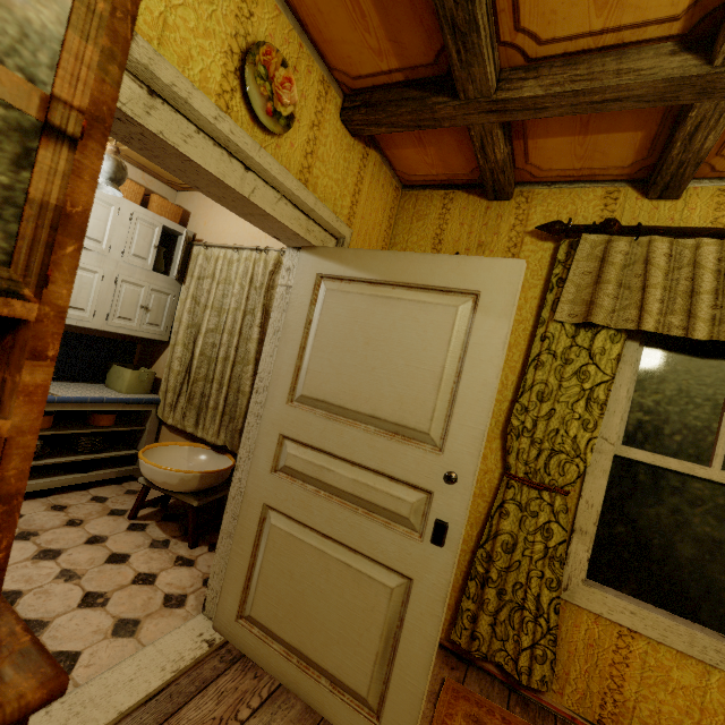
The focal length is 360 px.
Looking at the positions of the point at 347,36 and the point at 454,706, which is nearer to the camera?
the point at 347,36

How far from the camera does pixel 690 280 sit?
5.67ft

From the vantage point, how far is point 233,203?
1.54 m

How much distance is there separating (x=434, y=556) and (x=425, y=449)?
42 cm

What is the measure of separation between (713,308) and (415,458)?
5.14 feet

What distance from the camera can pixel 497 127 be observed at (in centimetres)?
172

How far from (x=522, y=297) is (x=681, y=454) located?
1158 millimetres

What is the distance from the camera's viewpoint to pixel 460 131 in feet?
6.46

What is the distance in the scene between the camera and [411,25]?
143 centimetres

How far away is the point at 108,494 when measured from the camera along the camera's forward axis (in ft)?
10.2

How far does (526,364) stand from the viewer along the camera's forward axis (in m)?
2.17

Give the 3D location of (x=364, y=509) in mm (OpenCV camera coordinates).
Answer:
(8, 662, 1636)

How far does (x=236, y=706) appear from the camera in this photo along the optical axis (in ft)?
5.19

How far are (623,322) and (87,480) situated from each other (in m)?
4.04

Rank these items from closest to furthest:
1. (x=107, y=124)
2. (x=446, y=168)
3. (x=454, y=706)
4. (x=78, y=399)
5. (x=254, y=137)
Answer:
(x=107, y=124)
(x=254, y=137)
(x=454, y=706)
(x=446, y=168)
(x=78, y=399)

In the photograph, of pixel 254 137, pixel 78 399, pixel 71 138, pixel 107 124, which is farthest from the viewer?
pixel 78 399

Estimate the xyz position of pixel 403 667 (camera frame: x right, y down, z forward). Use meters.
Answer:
(0.17, 1.23, 1.46)

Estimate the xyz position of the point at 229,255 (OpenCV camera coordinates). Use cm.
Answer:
(-120, -96, 326)

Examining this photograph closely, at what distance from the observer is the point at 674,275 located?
1.77 meters

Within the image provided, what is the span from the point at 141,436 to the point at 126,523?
97 cm

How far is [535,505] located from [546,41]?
2.11 meters

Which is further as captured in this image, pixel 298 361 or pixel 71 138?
pixel 298 361

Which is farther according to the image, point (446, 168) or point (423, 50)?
point (446, 168)
